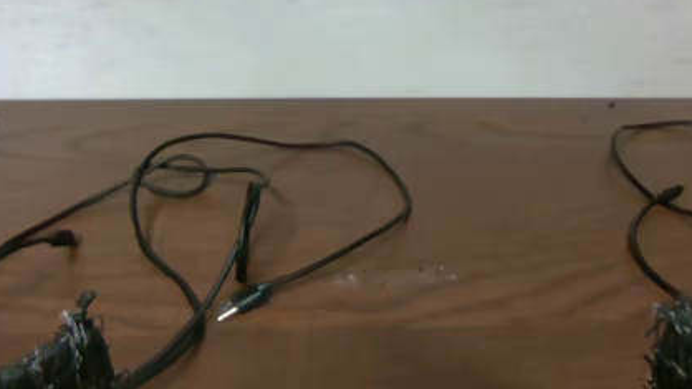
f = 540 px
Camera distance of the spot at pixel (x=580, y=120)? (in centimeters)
Around 57.6 cm.

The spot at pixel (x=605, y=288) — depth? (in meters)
Around 0.351 m.

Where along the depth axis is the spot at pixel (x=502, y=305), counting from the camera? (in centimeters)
Its depth is about 34.0 cm.

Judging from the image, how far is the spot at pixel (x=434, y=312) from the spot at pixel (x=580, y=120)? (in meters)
About 0.350 m.

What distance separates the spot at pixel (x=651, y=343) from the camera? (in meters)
0.313 m.

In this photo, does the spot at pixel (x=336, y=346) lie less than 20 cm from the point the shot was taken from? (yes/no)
No

